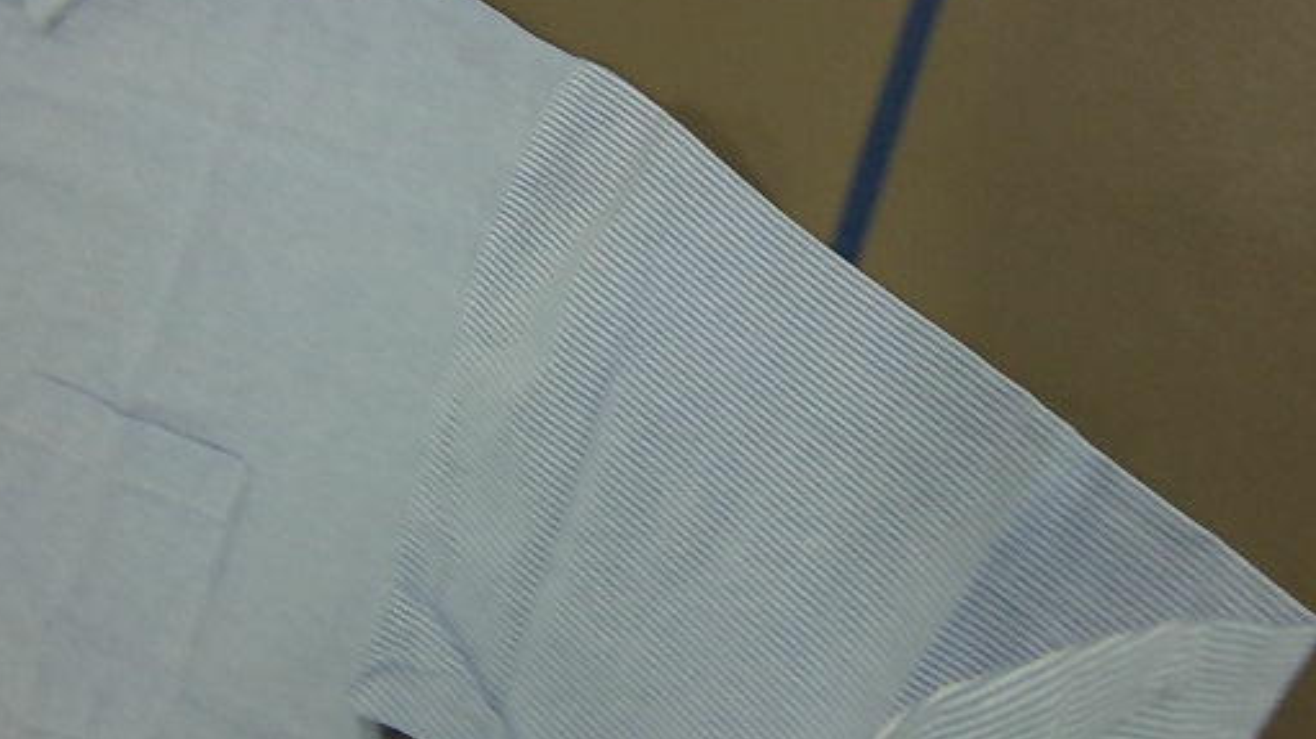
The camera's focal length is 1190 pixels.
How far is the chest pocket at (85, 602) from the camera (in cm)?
42.5
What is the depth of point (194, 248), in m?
0.434
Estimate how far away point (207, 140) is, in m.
0.439
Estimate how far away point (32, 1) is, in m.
0.472
